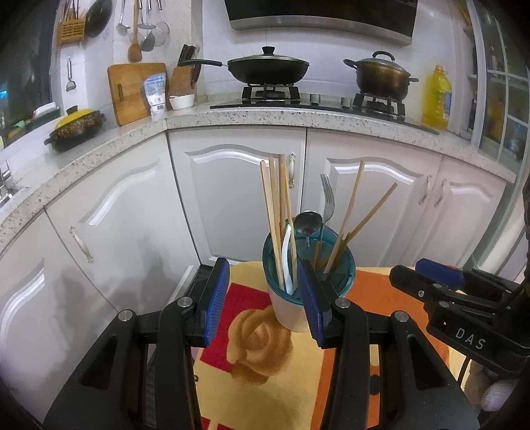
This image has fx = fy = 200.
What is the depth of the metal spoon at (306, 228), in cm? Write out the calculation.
Actual size ≈ 3.3 cm
Edge pixels: (293, 221), (314, 232)
Apparent size = √((314 - 293)² + (232 - 221)²) = 24 px
Depth = focal length · actual size / apparent size = 200 · 3.3 / 24 = 27.5 cm
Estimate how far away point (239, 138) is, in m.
0.562
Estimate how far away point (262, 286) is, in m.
0.362
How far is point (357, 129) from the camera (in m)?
0.449
